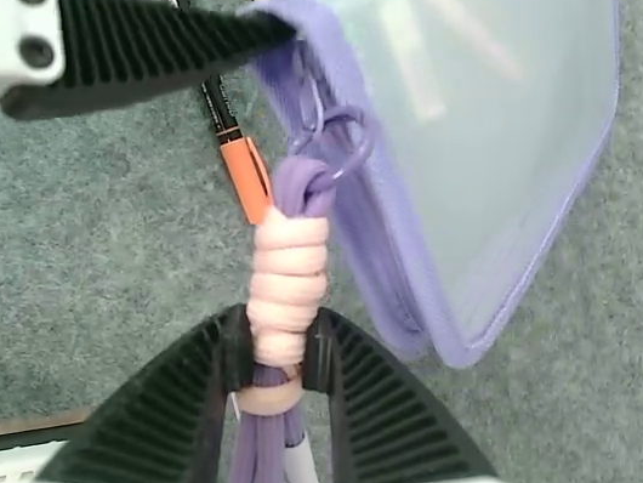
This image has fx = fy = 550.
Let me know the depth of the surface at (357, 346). 11.3 cm
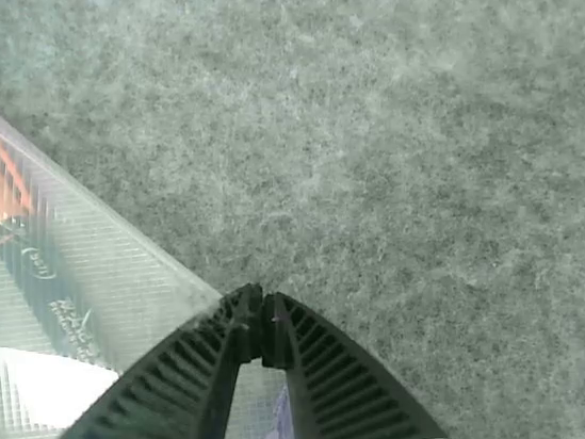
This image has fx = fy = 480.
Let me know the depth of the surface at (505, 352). 14.5 cm
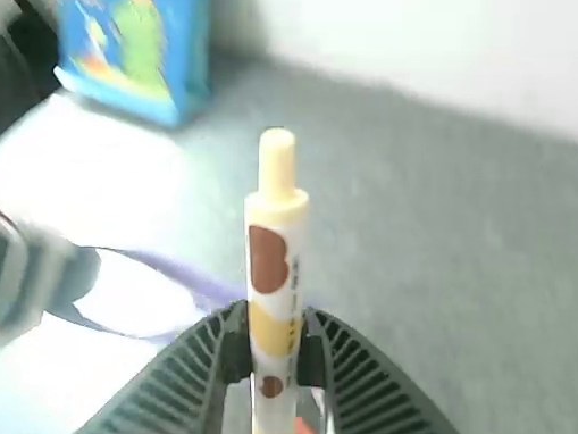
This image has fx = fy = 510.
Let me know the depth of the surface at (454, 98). 53.8 cm
